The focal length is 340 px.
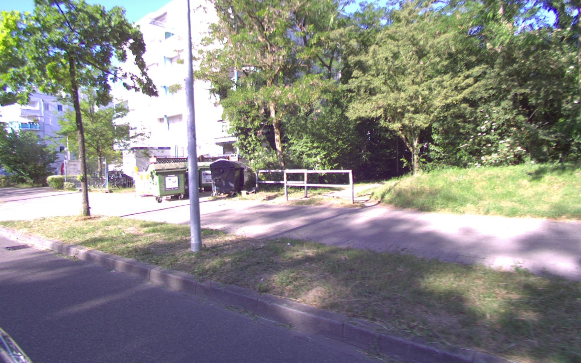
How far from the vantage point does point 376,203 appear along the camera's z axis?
10.3m

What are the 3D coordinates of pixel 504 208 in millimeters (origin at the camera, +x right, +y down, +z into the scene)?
(4705, 569, 7795)

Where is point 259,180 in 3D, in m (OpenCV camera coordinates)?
(-1.43, -0.03, 15.83)

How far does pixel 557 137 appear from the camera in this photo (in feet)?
40.1

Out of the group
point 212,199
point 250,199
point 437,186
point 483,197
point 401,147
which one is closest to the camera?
point 483,197

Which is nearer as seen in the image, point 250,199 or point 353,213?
point 353,213

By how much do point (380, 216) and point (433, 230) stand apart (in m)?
1.54

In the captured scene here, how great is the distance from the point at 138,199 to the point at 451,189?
39.1 feet

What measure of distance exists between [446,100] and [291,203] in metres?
5.61

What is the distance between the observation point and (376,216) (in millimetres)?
8092

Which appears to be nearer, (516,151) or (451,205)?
(451,205)

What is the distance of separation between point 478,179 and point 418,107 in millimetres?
3366

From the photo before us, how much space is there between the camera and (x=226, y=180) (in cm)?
1319

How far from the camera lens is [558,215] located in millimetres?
7150

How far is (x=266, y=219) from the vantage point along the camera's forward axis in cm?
847

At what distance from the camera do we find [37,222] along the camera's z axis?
913 centimetres

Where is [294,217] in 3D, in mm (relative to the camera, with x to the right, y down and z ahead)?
(99, 860, 8514)

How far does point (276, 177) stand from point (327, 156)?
278cm

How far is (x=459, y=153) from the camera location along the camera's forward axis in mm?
15498

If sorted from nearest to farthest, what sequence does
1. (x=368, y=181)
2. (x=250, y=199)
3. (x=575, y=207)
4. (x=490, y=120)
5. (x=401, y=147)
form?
(x=575, y=207) < (x=250, y=199) < (x=490, y=120) < (x=368, y=181) < (x=401, y=147)

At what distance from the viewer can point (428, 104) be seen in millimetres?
11353

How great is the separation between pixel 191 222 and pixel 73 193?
15007mm

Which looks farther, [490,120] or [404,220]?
[490,120]
